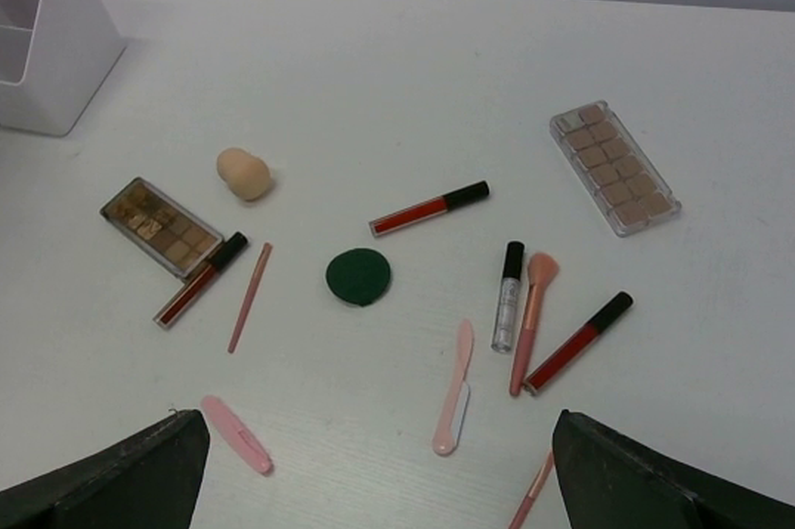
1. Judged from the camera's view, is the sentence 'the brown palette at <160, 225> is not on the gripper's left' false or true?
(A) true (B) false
B
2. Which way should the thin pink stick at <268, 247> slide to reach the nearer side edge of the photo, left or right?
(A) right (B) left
B
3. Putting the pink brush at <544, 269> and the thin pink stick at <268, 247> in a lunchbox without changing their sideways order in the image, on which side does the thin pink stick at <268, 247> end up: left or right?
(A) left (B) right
A
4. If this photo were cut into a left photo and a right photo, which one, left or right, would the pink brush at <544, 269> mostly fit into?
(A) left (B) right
B
